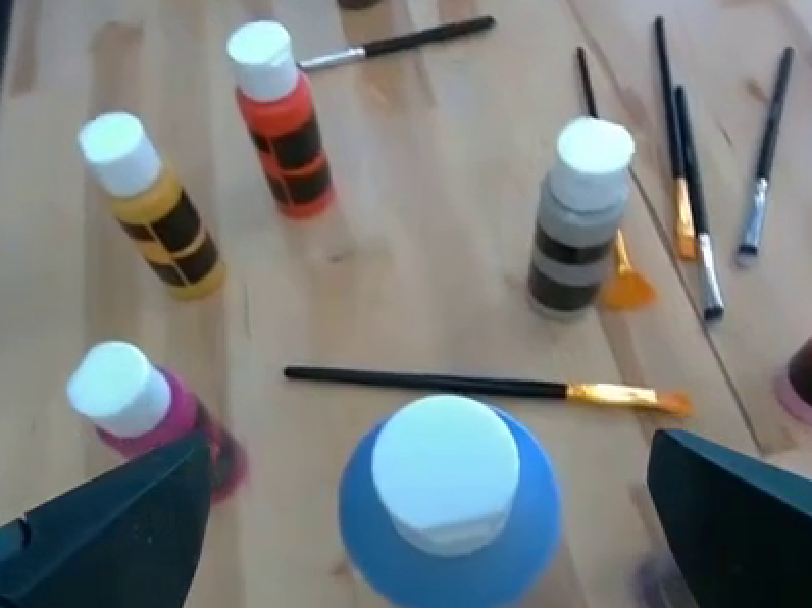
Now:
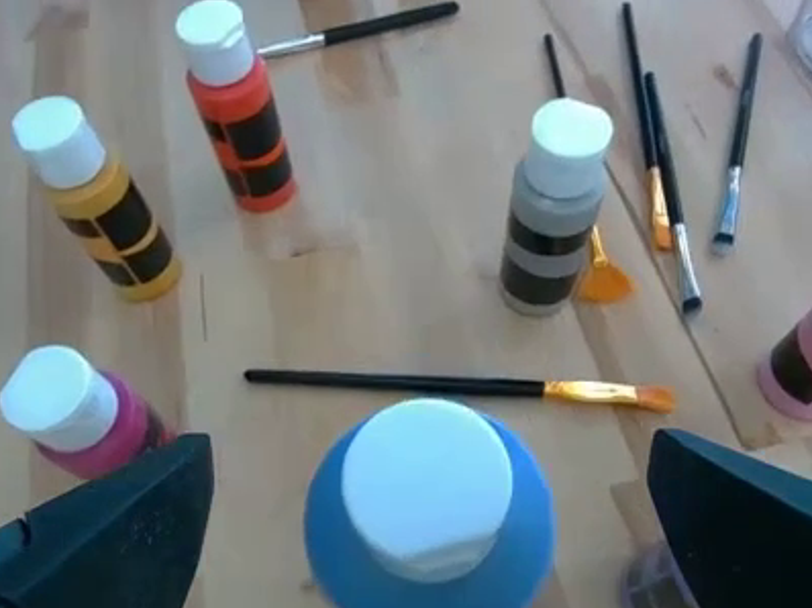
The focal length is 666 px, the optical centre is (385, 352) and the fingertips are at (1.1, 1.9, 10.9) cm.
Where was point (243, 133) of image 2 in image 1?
[286, 145]
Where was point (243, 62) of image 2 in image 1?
[289, 80]
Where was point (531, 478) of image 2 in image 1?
[541, 469]
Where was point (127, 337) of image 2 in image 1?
[177, 333]
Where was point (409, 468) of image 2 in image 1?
[429, 457]
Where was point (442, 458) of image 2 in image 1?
[457, 450]
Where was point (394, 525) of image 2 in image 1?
[416, 505]
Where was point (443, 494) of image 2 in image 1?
[459, 479]
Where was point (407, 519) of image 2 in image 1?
[427, 500]
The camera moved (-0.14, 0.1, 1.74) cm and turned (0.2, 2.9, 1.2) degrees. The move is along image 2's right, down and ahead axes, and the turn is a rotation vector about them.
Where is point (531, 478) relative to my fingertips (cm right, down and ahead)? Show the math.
In image 1: (541, 469)
Lens distortion: small
With the camera's turn undone = (541, 469) rotated by (-0.2, -2.9, -1.2) degrees = (508, 467)
Parallax in x = 508 - 531 = -23 px
Pixels from centre = 508 - 385 = 123 px
Depth = (focal length · move right - pixels from centre · move ahead) / parallax = (666 · (-0.14) - 123 · 1.74) / (-23) = (-93.24 - 214.02) / (-23) = -307.26 / (-23) = 13.4 cm
Right of the camera = (x - centre x) · depth / focal length = (531 - 385) · 13.4 / 666 = 2.9 cm
Down from the camera = (y - centre y) · depth / focal length = (478 - 352) · 13.4 / 666 = 2.5 cm
From the fingertips = (right, down, depth) - fingertips = (2.9, 2.5, 13.4) - (1.1, 1.9, 10.9) = (1.8, 0.6, 2.5) cm
Between the fingers? no
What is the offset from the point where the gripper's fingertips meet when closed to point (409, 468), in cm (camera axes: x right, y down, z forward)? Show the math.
In image 1: (429, 457)
Lens distortion: small
With the camera's turn undone = (429, 457) rotated by (-0.2, -2.9, -1.2) degrees = (397, 459)
Parallax in x = 397 - 409 = -12 px
Pixels from centre = 397 - 385 = 12 px
Depth = (focal length · move right - pixels from centre · move ahead) / parallax = (666 · (-0.14) - 12 · 1.74) / (-12) = (-93.24 - 20.88) / (-12) = -114.12 / (-12) = 9.5 cm
Right of the camera = (x - centre x) · depth / focal length = (409 - 385) · 9.5 / 666 = 0.3 cm
Down from the camera = (y - centre y) · depth / focal length = (468 - 352) · 9.5 / 666 = 1.7 cm
From the fingertips = (right, down, depth) - fingertips = (0.3, 1.7, 9.5) - (1.1, 1.9, 10.9) = (-0.8, -0.2, -1.4) cm
Between the fingers? yes
